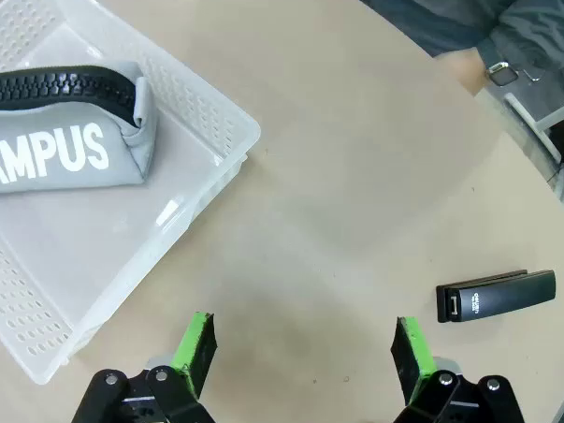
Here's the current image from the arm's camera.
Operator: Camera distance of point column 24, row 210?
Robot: Around 24 centimeters.
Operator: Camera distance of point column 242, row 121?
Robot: Around 20 centimeters.
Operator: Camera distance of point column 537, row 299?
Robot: Around 23 centimeters.
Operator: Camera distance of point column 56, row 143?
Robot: Around 20 centimeters.
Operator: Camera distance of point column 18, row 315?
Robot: Around 18 centimeters.
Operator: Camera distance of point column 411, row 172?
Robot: Around 29 centimeters.
